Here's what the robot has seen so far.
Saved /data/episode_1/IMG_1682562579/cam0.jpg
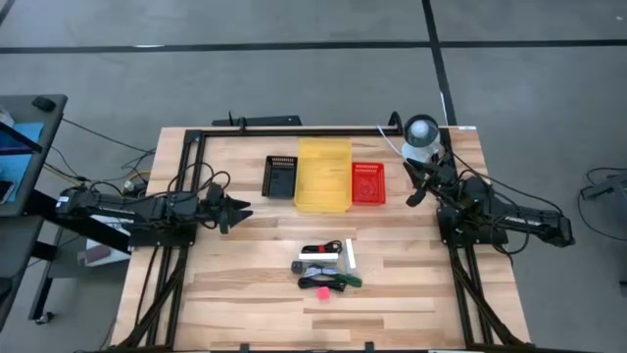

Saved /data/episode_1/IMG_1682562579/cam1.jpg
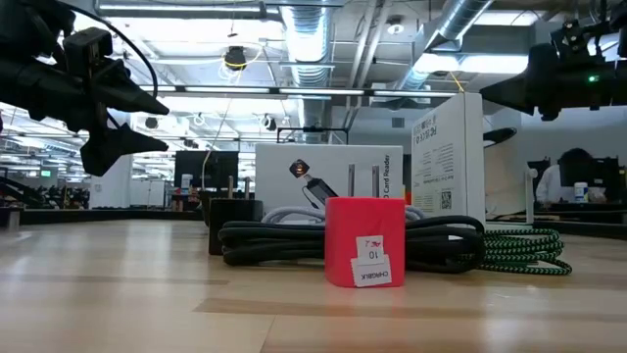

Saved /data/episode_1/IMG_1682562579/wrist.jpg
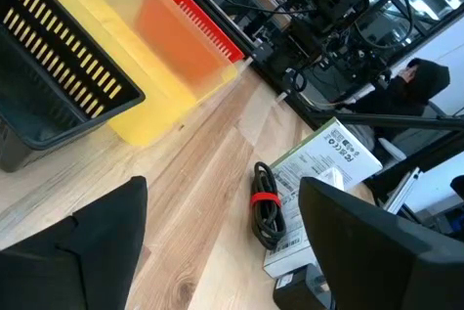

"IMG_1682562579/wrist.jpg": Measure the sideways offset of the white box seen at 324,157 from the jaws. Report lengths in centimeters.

In the left-right direction, the white box seen at 324,157 is displaced from the claw by 14.2cm right.

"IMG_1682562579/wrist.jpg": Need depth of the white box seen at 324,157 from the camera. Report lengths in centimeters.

The white box seen at 324,157 has a depth from the camera of 38.1cm.

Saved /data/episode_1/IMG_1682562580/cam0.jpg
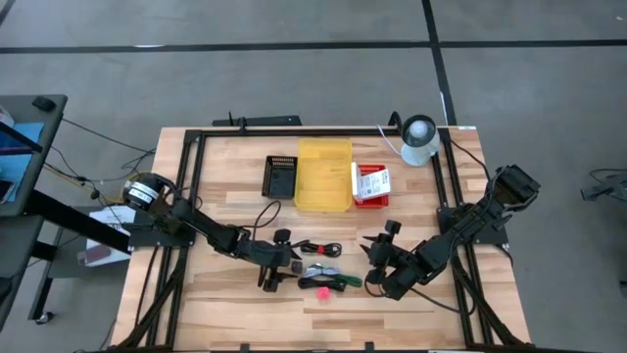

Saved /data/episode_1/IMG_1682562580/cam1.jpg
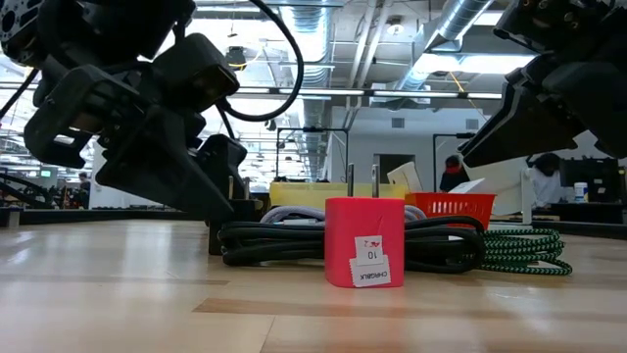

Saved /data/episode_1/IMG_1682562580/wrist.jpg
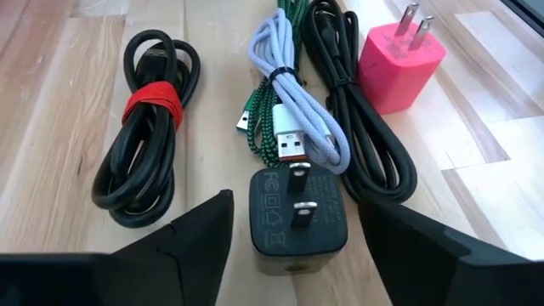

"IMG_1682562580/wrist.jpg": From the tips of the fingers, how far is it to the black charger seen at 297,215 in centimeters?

Straight-line range from the fingertips to the black charger seen at 297,215: 2.9cm.

